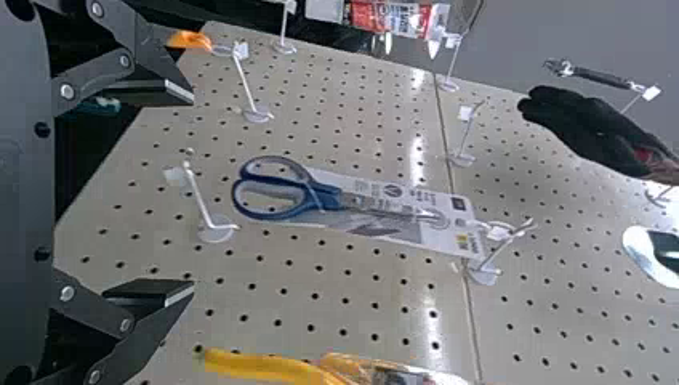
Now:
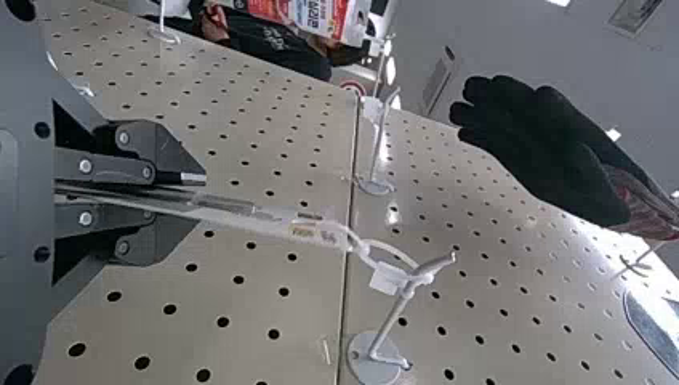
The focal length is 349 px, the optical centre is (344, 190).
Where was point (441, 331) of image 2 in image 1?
[516, 254]
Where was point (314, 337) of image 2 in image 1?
[449, 261]
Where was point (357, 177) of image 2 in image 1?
[450, 154]
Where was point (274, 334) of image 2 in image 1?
[428, 260]
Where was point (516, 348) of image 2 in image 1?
[562, 261]
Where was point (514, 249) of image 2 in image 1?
[563, 196]
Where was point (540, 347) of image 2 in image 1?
[578, 260]
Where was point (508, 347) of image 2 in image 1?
[557, 261]
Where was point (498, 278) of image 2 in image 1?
[552, 218]
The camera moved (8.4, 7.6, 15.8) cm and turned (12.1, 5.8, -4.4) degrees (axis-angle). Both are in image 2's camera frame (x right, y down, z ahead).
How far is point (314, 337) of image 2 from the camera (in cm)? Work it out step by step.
In image 1: (449, 261)
Lens distortion: small
Without the rotation = (449, 261) rotated by (-12.1, -5.8, 4.4) degrees = (408, 347)
Disparity in x = 408 − 314 = 94 px
Pixels from centre = 408 − 344 = 64 px
Depth = (focal length × move right − pixels from centre × move ahead) ÷ disparity = (349 × 8.4 − 64 × 15.8) ÷ 94 = (2931.6 − 1011.2) ÷ 94 = 1920.4 ÷ 94 = 20.4 cm
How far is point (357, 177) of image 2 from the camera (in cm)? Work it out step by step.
In image 1: (450, 154)
Lens distortion: small
Without the rotation = (450, 154) rotated by (-12.1, -5.8, 4.4) degrees = (412, 235)
Disparity in y = 235 − 177 = 58 px
Pixels from centre = 235 − 190 = 45 px
Depth = (focal length × move down − pixels from centre × move ahead) ÷ disparity = (349 × 7.6 − 45 × 15.8) ÷ 58 = (2652.4 − 711) ÷ 58 = 1941.4 ÷ 58 = 33.5 cm
